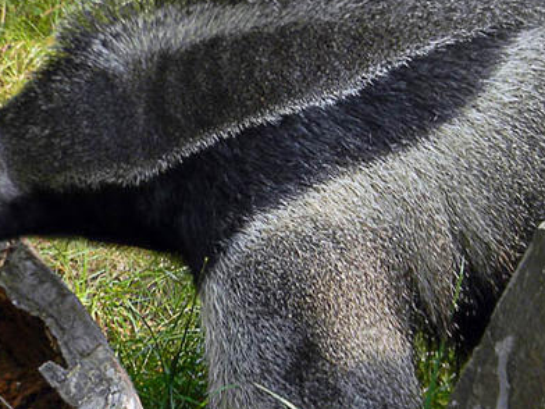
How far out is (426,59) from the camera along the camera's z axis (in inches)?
140

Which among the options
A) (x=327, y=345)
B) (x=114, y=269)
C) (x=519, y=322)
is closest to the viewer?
(x=519, y=322)

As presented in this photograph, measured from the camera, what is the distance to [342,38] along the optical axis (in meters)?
3.65

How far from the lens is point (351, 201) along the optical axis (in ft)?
11.6

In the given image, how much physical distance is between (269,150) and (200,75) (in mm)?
386

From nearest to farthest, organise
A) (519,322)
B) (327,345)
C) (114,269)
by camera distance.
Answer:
(519,322) → (327,345) → (114,269)

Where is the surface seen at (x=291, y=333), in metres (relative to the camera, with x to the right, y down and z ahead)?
(0.06, 0.40, 3.53)

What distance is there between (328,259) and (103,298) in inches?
65.9

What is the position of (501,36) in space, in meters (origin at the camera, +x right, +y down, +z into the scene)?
(0.73, -0.54, 3.57)

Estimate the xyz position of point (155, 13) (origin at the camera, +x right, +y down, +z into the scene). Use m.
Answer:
(-0.41, -0.67, 4.01)

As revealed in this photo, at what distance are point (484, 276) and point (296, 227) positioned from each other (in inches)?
26.7

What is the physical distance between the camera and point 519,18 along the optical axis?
3.61 meters

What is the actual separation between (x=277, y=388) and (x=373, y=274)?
466mm

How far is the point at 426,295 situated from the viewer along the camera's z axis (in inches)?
146

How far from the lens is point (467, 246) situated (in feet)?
12.0

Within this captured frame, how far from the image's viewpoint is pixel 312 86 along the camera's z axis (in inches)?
142

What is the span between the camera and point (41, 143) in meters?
3.93

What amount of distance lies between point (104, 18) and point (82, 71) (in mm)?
248

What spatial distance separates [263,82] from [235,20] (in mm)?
296

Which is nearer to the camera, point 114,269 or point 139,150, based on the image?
point 139,150

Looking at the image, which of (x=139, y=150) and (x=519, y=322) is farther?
(x=139, y=150)

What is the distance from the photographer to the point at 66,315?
3.81m

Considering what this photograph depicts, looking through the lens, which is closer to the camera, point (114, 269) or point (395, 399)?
point (395, 399)
